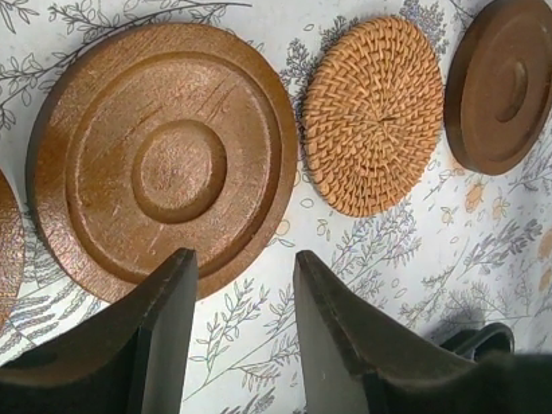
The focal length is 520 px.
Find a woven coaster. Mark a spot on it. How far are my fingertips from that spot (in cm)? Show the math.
Where the fingertips would meet: pixel (243, 258), depth ≈ 14.9 cm
Woven coaster: pixel (374, 108), depth ≈ 25.4 cm
Ahead = object depth - fingertip depth = 25.4 - 14.9 = 10.5 cm
Right of the fingertips ≈ 6.1 cm
Down from the fingertips ≈ -6.0 cm
Total distance = √(ahead² + right² + down²) = √(10.5² + 6.1² + (-6.0)²) = 13.5 cm
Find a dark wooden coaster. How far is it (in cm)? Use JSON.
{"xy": [504, 70], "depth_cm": 31.4}
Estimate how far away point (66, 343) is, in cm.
8.1
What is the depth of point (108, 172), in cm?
18.0
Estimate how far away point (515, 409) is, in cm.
3.4
